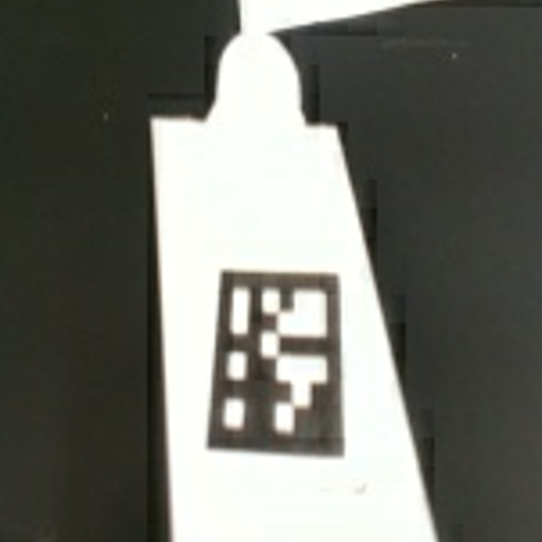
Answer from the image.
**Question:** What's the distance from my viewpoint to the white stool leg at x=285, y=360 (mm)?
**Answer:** Roughly 87 millimeters

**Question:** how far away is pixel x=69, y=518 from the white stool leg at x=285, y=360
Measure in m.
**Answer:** Roughly 0.057 meters

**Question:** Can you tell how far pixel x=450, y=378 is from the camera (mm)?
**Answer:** Roughly 127 millimeters

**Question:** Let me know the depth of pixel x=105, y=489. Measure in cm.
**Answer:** Roughly 11.9 centimeters

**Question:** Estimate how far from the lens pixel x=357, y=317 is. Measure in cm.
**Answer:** Roughly 9.0 centimeters

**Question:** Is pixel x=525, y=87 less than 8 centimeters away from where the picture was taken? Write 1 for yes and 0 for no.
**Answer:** 0

